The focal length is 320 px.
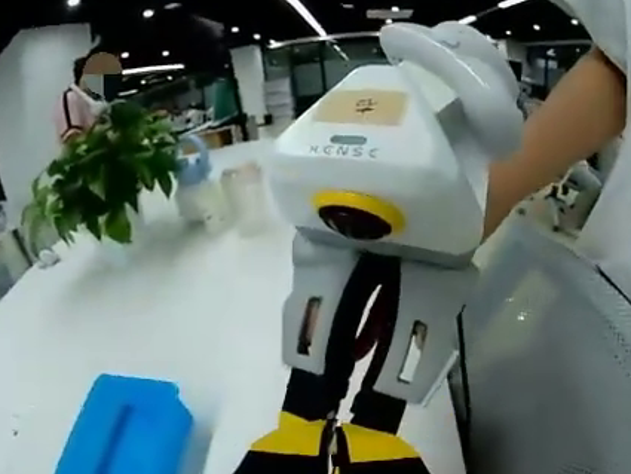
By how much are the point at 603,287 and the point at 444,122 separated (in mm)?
219

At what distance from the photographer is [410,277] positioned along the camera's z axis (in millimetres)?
126

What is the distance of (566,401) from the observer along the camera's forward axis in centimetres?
15.9

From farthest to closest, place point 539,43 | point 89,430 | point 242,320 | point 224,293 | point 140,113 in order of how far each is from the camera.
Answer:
point 539,43
point 140,113
point 224,293
point 242,320
point 89,430

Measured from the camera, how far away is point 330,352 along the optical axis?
0.442ft

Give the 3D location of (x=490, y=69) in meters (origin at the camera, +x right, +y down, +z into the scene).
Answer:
(0.050, -0.051, 0.072)

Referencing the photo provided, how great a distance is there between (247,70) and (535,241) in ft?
20.554

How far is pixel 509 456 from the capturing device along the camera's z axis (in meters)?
0.179

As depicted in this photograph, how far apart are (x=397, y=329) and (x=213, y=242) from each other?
559mm

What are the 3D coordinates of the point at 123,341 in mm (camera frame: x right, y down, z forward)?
(-297, 150, 397)

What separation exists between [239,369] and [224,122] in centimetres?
174.5

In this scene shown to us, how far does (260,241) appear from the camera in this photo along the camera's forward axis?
0.596 m

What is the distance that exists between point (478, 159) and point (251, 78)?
634.6 cm

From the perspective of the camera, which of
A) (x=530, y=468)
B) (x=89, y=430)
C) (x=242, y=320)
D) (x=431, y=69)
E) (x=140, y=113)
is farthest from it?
(x=140, y=113)

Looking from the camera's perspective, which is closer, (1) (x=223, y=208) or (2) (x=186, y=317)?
(2) (x=186, y=317)

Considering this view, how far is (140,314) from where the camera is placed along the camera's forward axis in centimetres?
44.8

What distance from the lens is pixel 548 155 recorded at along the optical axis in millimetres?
165

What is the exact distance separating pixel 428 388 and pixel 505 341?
7.77 inches

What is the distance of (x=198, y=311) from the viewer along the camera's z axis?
43.8 cm

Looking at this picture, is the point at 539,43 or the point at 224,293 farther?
the point at 539,43

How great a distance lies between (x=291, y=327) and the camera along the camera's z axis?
0.470 ft

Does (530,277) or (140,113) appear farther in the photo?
(140,113)

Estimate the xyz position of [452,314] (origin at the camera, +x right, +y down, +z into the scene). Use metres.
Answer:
(0.056, 0.031, 0.117)
